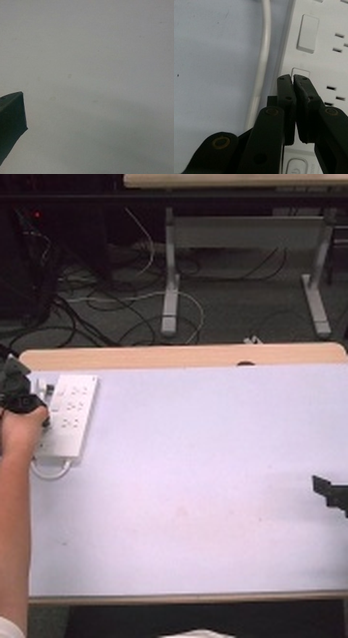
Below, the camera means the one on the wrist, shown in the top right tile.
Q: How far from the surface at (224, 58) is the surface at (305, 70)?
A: 6.8 cm
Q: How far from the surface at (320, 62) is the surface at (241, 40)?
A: 7.0 cm
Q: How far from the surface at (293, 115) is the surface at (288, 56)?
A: 5.5 cm
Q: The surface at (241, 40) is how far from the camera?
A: 13.9 cm
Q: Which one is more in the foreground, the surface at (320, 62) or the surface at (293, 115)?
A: The surface at (293, 115)
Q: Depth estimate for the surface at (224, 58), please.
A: 13.6 cm
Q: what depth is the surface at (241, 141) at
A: 6.6 cm
